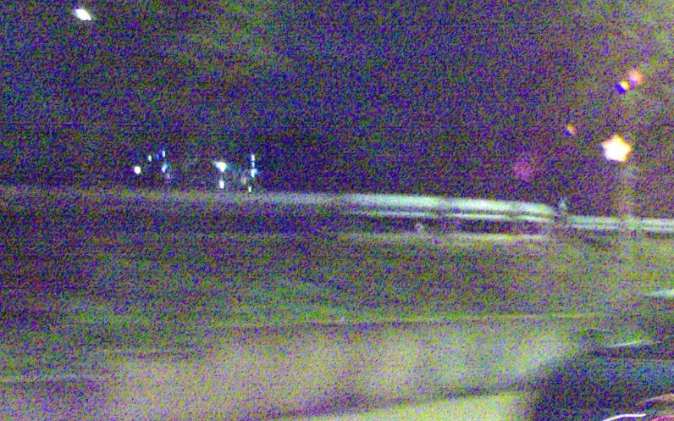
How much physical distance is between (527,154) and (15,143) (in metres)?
51.4

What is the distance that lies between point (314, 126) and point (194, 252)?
6819cm

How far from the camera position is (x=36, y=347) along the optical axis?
291 inches

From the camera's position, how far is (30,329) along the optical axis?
7729 millimetres

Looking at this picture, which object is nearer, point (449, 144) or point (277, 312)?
point (277, 312)

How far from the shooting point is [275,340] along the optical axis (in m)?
8.20

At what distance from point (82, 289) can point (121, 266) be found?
2.29 feet

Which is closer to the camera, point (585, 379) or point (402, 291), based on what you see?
point (585, 379)

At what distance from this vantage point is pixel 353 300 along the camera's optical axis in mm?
9824

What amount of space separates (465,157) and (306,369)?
61770 millimetres

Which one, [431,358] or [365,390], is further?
[431,358]

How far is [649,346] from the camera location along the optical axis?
6022 mm

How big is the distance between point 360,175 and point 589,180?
2111 cm

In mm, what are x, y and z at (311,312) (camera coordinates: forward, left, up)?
(9001, 268, -1057)

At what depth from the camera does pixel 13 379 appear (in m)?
6.66

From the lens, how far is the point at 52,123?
62.5 feet

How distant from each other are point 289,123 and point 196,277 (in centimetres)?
6963

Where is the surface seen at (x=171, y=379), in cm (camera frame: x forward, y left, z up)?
(750, 147, -146)

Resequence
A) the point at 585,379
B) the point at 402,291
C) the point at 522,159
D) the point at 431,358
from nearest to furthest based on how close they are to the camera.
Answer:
1. the point at 585,379
2. the point at 431,358
3. the point at 402,291
4. the point at 522,159

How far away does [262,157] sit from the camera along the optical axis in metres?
78.7

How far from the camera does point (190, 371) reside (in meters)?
7.61

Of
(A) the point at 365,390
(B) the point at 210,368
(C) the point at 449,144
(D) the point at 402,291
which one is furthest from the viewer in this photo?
(C) the point at 449,144

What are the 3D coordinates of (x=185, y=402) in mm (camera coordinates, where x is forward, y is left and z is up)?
(7558, 1357, -1673)
